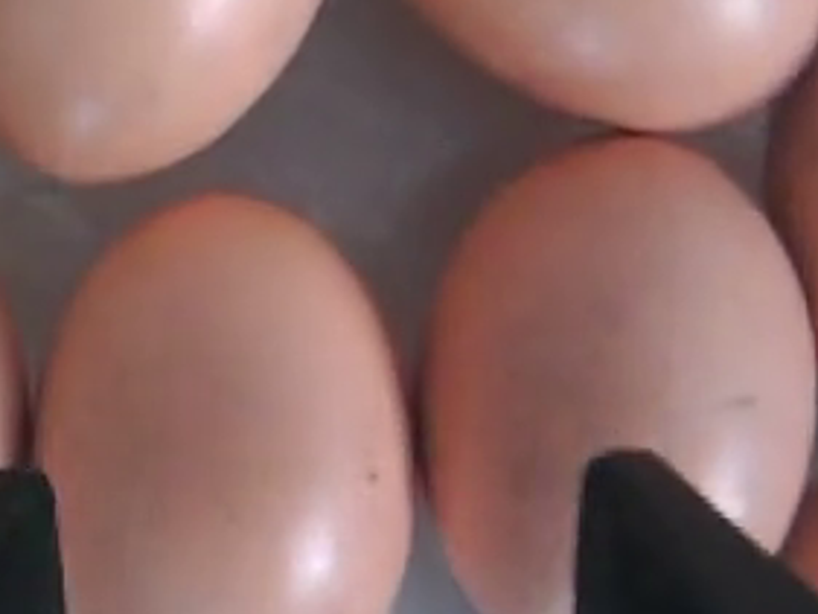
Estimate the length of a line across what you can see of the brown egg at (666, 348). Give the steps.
Real size: about 4.5 cm
Endpoints: (432, 484), (793, 275)
Apparent size = sqrt((793 - 432)^2 + (484 - 275)^2) = 417 px
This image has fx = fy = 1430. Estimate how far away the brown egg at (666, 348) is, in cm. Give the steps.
Distance from the camera = focal length * real size / apparent size = 1430 * 4.5 / 417 = 15.4 cm
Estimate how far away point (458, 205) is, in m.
0.187
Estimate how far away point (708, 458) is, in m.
0.143
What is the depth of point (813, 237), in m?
0.159
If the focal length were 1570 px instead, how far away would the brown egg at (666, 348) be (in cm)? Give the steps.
Distance from the camera = focal length * real size / apparent size = 1570 * 4.5 / 417 = 16.9 cm
